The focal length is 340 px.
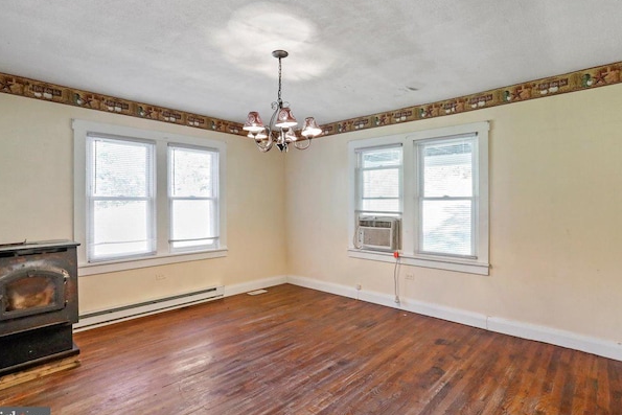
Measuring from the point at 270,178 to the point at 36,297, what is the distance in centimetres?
363

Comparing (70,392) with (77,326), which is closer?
(70,392)

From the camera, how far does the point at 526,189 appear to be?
3.65 meters

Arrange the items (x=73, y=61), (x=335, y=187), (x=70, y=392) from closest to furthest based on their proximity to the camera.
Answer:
1. (x=70, y=392)
2. (x=73, y=61)
3. (x=335, y=187)

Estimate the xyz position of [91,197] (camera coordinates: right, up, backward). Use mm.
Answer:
(-2542, 122, -3967)

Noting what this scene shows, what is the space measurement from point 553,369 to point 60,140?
5.33 m

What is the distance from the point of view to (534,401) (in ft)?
8.04

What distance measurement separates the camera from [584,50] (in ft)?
9.29

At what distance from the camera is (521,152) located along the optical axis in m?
3.69

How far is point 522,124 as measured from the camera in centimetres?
368

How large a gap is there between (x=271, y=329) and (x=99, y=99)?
3.33 meters

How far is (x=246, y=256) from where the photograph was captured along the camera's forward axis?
18.3ft

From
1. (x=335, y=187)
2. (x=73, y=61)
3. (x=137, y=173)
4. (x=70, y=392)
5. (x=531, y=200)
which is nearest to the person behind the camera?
(x=70, y=392)

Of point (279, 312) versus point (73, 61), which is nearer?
point (73, 61)

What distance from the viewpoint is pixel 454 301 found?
422 centimetres

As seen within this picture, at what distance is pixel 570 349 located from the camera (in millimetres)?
3336

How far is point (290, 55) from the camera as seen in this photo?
2924 mm

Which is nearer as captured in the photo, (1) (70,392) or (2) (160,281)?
(1) (70,392)

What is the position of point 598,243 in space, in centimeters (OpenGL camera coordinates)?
(273, -34, -324)

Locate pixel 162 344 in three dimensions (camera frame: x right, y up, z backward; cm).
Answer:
(-151, -140, -349)

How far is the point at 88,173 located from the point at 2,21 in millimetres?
1854

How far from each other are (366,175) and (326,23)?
291 cm

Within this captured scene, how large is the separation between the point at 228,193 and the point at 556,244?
4241 mm
